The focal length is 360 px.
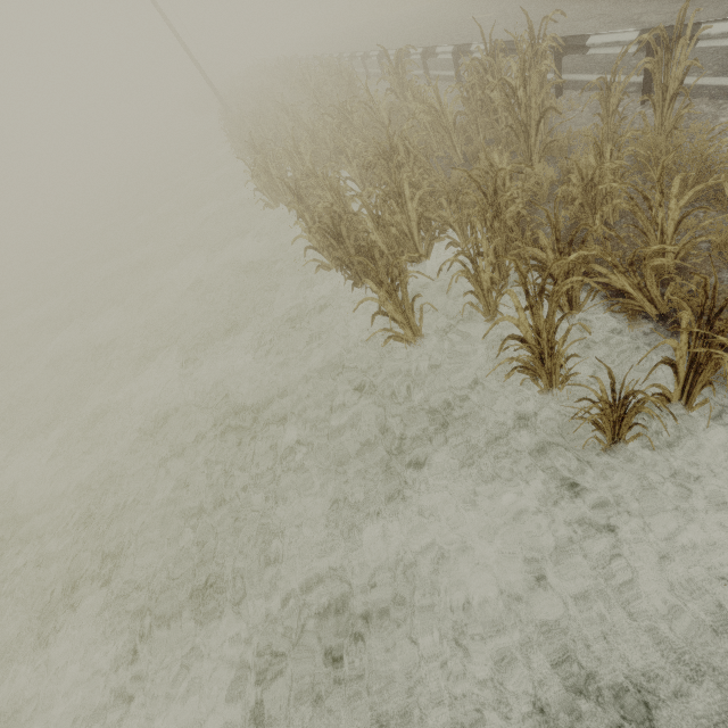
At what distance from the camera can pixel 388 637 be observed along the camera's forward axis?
3.50m

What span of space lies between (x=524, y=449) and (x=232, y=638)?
12.9 ft

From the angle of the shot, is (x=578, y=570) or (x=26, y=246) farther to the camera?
(x=26, y=246)

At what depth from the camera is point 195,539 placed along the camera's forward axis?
17.1 feet

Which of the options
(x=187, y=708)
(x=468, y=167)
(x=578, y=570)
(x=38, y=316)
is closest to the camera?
(x=578, y=570)

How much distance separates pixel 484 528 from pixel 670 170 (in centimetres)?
485

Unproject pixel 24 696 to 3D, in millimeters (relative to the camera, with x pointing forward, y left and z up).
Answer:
(4828, 4504, -4413)

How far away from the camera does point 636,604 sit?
2.92 metres

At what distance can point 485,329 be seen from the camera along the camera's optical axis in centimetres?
530

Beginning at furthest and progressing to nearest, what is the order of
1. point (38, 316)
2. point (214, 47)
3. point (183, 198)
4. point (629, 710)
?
point (214, 47) > point (183, 198) > point (38, 316) > point (629, 710)

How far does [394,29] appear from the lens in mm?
20938

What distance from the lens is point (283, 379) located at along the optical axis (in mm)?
6602

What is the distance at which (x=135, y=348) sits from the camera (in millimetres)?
10219

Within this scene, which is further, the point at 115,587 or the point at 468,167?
the point at 468,167

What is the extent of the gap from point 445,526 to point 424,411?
1.48m

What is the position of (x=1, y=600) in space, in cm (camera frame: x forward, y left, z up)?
(618, 615, -401)

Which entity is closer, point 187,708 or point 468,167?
point 187,708

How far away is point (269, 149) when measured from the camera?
11633mm

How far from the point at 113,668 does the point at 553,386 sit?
20.8 feet

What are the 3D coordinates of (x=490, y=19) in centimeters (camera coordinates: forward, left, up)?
(1315, -458, 1243)

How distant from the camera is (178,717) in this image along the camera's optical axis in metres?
3.87

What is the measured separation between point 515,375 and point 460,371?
730 mm

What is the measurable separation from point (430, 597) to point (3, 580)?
7.78m
